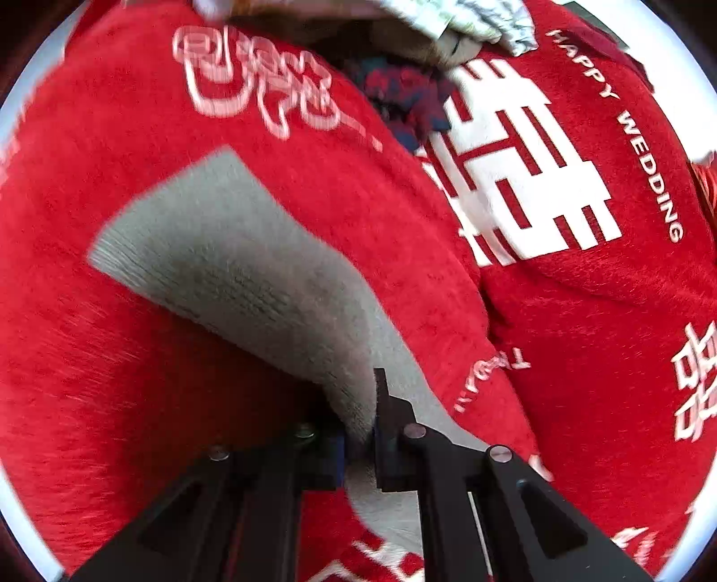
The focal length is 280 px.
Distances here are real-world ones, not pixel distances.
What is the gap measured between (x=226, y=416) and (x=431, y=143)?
1.430 ft

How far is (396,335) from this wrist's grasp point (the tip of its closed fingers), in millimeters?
39

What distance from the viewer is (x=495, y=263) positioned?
13.89 inches

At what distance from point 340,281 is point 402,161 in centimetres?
16.8

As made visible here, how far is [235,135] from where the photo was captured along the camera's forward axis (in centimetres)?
11.8

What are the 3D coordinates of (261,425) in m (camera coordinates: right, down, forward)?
(-0.039, 0.048, 0.098)

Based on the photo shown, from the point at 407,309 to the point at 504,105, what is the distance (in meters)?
0.379

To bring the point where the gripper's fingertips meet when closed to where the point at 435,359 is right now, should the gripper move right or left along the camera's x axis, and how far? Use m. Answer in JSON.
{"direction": "right", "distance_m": 0.058}

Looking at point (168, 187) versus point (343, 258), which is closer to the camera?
point (168, 187)

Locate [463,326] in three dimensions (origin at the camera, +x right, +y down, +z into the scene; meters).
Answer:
(0.097, 0.020, 0.249)

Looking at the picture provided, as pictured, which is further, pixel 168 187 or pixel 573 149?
pixel 573 149

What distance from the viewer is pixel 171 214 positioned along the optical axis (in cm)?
8.2

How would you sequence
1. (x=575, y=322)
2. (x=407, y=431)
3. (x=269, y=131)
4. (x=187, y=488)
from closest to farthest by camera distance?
(x=187, y=488)
(x=407, y=431)
(x=269, y=131)
(x=575, y=322)

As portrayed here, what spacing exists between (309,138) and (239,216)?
0.319 ft

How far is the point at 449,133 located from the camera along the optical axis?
1.124 feet

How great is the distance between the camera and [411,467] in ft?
0.226

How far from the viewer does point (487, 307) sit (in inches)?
14.58

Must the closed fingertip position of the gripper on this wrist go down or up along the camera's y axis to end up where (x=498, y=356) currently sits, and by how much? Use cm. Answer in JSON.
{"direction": "down", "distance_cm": 4.2}

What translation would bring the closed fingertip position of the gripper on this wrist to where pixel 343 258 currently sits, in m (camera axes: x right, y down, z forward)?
(-0.009, -0.059, 0.009)

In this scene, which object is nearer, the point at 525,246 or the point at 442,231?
the point at 442,231

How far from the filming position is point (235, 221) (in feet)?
0.333

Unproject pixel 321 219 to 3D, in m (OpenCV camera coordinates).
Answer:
(-0.022, -0.048, 0.148)

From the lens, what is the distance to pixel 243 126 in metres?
0.122

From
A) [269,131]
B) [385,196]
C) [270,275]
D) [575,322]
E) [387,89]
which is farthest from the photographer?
[575,322]

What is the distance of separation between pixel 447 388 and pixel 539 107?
1.453ft

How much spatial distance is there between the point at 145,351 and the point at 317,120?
0.190 meters

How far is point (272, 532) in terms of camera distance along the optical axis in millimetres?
41
